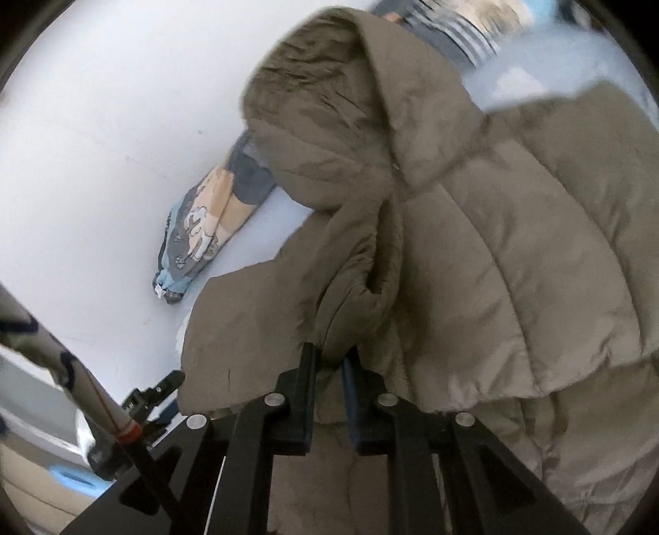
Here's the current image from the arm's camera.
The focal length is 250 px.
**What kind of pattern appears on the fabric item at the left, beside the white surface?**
It has a multicoloured print with cartoon-like figures in blue, grey, peach and white.

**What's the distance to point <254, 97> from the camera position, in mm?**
Roughly 280 mm from the viewpoint.

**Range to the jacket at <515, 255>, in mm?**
It's roughly 105 mm from the lens.

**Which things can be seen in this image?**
A jacket, a black gripper, patterned fabric, a white surface

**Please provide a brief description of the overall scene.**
A puffy, olive-brown hooded jacket lies spread out on a pale surface, with a black two-fingered gripper reaching toward it from the bottom of the view. Part of the fabric is bunched up near the tips of the gripper. Patterned fabric items lie beyond the jacket, next to a plain white surface.

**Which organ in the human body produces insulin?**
The pancreas

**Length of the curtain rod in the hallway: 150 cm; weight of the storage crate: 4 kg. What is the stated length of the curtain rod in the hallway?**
The stated length of the curtain rod is 150 cm.

